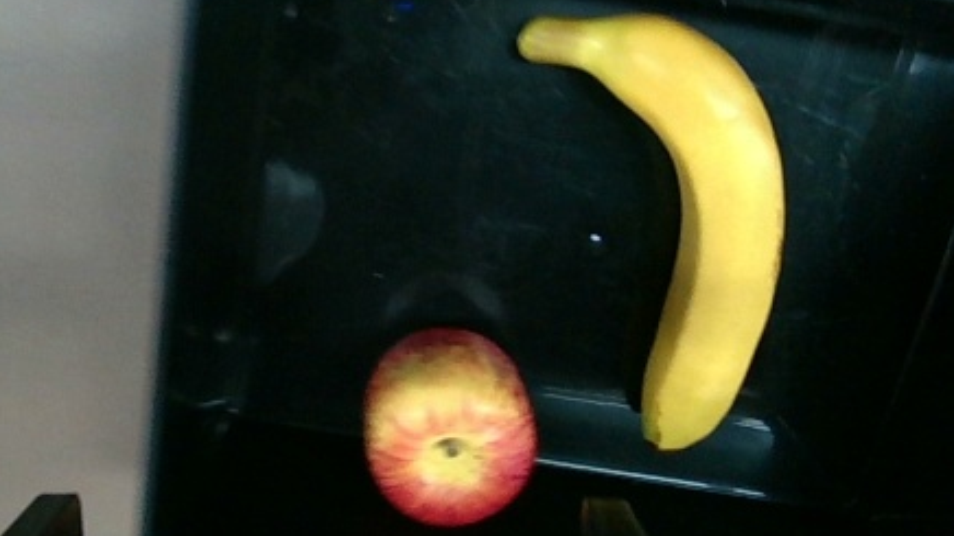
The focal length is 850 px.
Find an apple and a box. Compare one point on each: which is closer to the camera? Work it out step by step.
Apple: pixel (449, 416), depth ≈ 32.0 cm
Box: pixel (386, 176), depth ≈ 36.1 cm
Compare the depths: 32.0 < 36.1
Closer: apple
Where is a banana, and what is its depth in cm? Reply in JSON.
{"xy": [664, 66], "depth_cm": 31.2}
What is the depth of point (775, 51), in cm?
33.8
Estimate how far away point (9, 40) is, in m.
0.354
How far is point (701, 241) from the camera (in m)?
0.327
